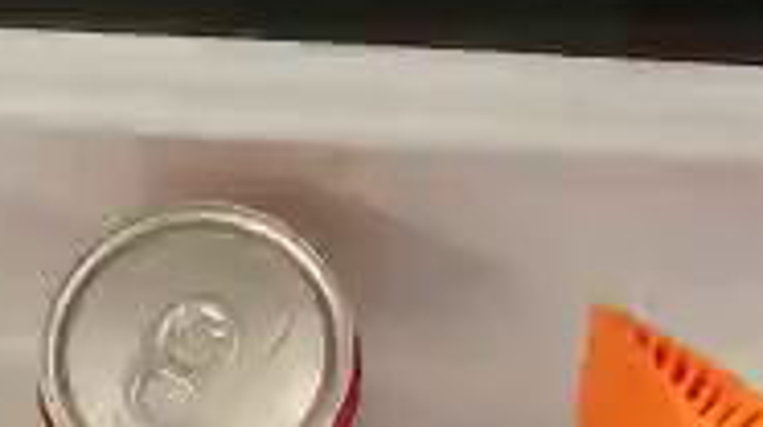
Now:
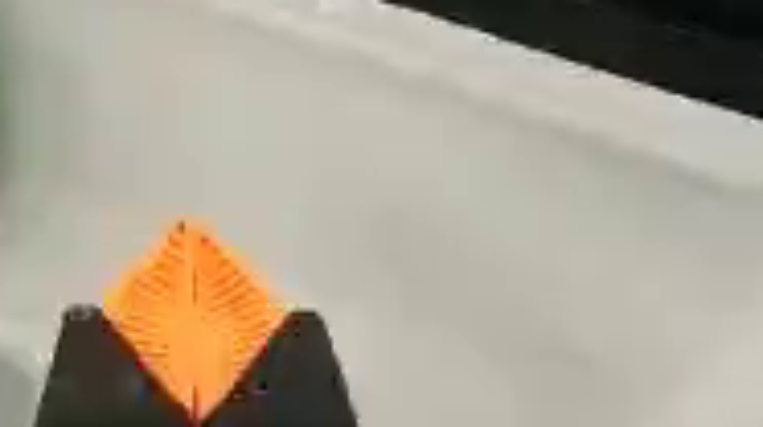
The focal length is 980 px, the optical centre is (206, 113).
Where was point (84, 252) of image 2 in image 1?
out of view
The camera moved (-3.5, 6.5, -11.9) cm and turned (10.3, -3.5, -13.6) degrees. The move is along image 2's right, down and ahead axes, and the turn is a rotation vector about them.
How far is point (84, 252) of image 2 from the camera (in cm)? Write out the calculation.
Same point in image 1: out of view, so can't triangulate
Estimated depth ≈ 35.8 cm
